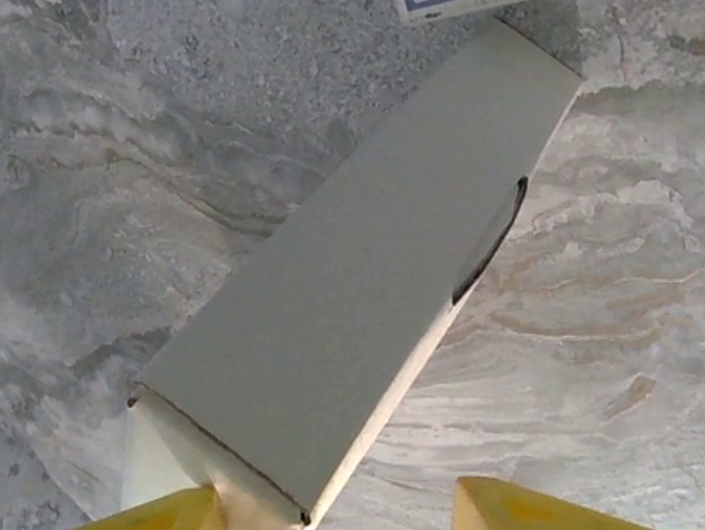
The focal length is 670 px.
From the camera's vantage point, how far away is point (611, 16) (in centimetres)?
15.2

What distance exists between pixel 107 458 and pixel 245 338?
0.511m

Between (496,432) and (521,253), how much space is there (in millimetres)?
88

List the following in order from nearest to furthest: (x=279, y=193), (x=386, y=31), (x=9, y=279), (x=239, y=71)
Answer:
(x=386, y=31) < (x=239, y=71) < (x=279, y=193) < (x=9, y=279)

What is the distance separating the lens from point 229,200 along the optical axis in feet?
0.868

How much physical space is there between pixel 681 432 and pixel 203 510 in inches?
7.04

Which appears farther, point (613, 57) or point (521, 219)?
point (521, 219)

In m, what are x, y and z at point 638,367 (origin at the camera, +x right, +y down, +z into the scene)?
(0.087, 0.031, 0.205)

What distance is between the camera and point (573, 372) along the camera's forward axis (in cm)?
22.1

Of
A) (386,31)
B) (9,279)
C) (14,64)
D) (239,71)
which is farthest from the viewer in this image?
(9,279)

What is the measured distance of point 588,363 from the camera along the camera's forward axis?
0.704ft

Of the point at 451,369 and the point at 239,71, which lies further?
the point at 451,369

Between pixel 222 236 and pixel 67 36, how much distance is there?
99mm

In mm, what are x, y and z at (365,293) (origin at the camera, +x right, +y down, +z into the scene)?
(2, 4, 100)

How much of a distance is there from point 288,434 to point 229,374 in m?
0.011

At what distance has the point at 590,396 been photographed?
0.223 meters

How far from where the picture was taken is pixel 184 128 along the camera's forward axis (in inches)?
9.98

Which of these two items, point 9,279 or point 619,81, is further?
point 9,279

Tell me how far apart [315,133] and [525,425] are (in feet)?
0.426

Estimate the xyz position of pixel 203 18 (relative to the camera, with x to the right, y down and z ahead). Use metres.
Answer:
(-0.049, -0.081, 0.217)

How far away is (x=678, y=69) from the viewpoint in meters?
0.151

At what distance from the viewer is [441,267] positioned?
0.105 meters

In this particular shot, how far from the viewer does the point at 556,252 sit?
197 millimetres
